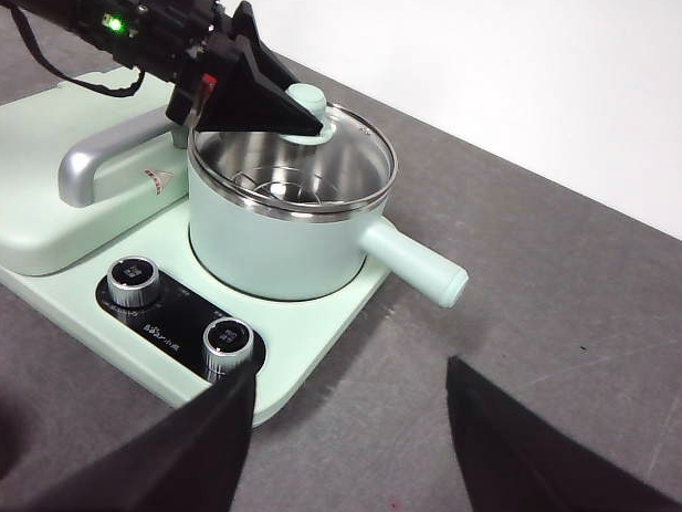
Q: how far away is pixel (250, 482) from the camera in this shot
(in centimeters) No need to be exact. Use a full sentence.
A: Pixel (250, 482) sits 34 cm from the camera.
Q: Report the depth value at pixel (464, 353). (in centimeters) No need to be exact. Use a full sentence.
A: Pixel (464, 353) is at a depth of 46 cm.
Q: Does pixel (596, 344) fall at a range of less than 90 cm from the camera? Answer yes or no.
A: Yes.
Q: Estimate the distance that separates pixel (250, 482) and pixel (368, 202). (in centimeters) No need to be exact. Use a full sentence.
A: Pixel (250, 482) and pixel (368, 202) are 21 cm apart.
